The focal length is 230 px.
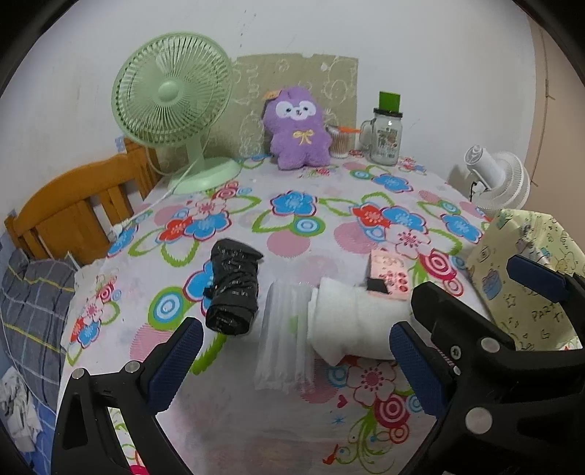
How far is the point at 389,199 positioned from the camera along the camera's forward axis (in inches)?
14.02

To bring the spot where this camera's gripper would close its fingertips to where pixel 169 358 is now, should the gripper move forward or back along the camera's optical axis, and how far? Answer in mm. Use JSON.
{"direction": "back", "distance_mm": 56}

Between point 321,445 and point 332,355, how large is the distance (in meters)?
0.071

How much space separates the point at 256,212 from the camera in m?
0.333

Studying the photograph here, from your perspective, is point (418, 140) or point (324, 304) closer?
point (324, 304)

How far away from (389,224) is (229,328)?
252mm

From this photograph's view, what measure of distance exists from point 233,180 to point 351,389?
16.57 inches

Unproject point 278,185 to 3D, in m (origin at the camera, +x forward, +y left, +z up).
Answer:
(0.402, 0.030, 0.129)

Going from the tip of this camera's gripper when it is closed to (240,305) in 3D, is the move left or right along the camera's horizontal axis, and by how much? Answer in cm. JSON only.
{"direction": "left", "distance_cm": 4.3}

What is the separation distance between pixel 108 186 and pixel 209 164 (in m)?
0.338

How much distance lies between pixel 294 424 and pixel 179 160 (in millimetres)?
626

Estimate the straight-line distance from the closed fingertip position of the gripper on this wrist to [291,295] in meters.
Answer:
0.087

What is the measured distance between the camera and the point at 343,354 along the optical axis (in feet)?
0.508

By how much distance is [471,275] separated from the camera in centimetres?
20.9

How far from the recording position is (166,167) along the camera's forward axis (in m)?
0.518

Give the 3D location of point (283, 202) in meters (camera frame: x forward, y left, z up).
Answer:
(0.353, 0.018, 0.084)

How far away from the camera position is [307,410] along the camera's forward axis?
0.449 feet

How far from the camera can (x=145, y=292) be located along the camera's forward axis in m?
0.221

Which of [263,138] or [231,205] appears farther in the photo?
[263,138]

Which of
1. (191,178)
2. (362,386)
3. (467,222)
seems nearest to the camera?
(362,386)

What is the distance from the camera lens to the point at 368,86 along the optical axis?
46.3 centimetres

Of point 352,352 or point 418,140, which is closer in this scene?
point 352,352

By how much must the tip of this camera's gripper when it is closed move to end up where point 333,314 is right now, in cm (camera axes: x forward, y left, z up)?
(3.3, -2.9, -1.0)

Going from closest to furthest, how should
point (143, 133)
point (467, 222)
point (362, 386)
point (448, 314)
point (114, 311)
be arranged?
point (448, 314)
point (362, 386)
point (114, 311)
point (143, 133)
point (467, 222)

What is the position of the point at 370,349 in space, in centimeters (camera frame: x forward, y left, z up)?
(15.1, -5.7, -7.0)

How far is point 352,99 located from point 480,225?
0.450 meters

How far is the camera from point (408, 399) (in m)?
0.133
